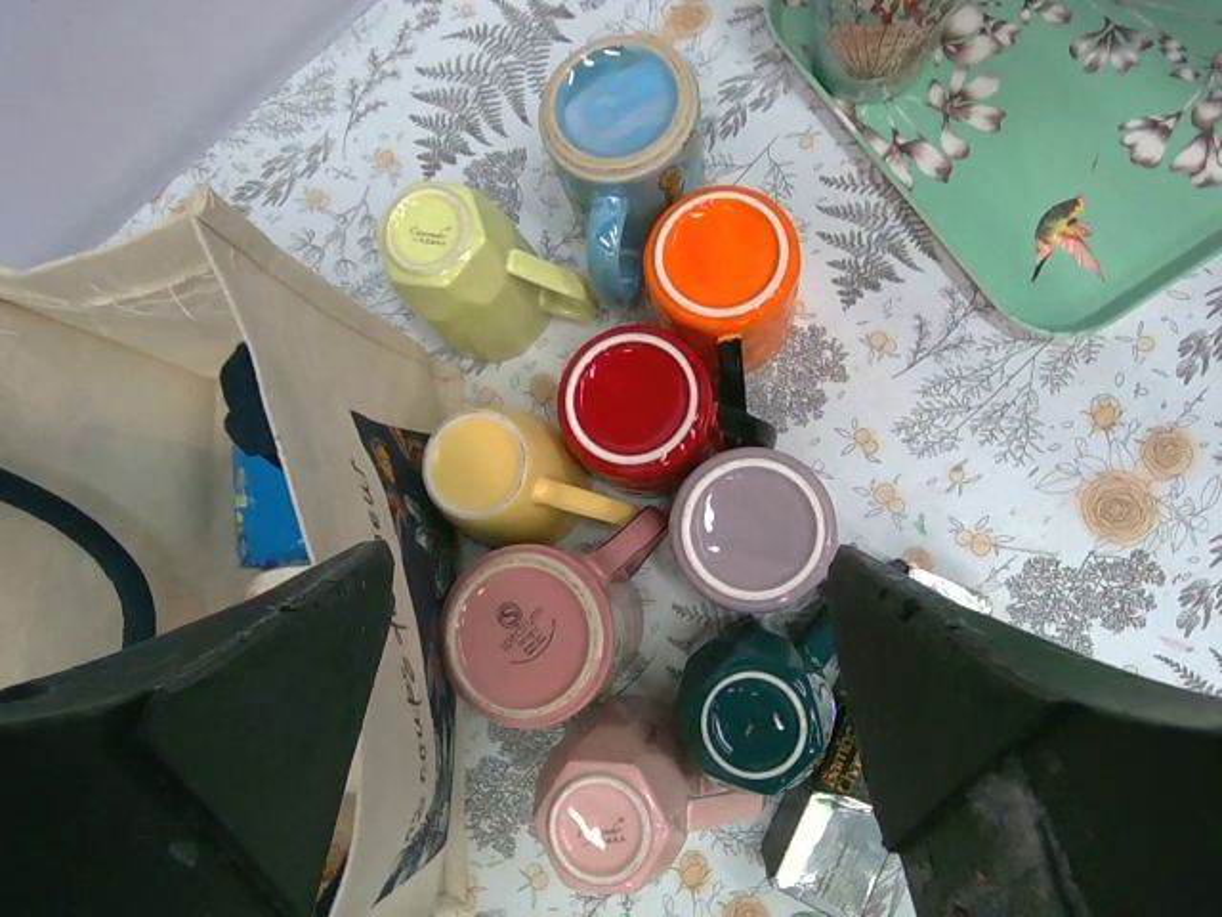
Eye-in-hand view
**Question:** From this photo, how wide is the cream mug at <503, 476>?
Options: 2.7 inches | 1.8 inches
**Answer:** 2.7 inches

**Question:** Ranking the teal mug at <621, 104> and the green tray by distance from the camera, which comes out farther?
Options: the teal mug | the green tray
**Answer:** the green tray

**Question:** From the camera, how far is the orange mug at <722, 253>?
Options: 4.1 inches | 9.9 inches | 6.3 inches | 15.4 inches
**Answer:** 15.4 inches

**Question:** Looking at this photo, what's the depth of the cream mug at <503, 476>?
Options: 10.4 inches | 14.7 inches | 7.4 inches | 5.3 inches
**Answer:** 14.7 inches

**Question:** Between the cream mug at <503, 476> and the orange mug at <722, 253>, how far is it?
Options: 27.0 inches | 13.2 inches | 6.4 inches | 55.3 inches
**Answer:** 6.4 inches

